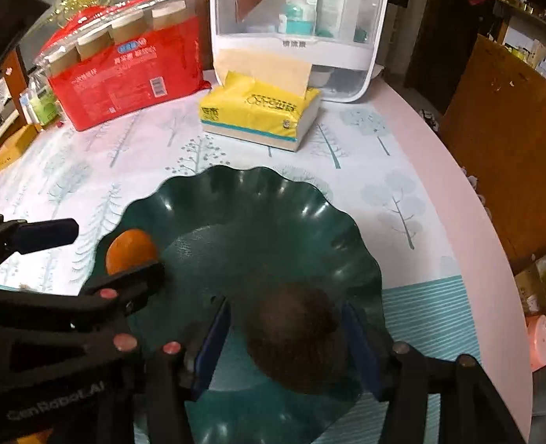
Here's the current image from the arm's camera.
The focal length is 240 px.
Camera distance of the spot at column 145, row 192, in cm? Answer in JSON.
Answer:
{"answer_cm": 24.0}
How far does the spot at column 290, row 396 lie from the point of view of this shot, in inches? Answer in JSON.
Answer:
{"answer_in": 4.9}
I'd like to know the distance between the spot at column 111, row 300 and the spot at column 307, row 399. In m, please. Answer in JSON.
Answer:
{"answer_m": 0.127}
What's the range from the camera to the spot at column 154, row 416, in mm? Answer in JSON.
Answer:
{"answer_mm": 41}
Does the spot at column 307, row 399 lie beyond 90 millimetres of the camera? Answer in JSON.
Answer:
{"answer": true}
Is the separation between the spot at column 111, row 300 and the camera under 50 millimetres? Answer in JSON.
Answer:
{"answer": false}
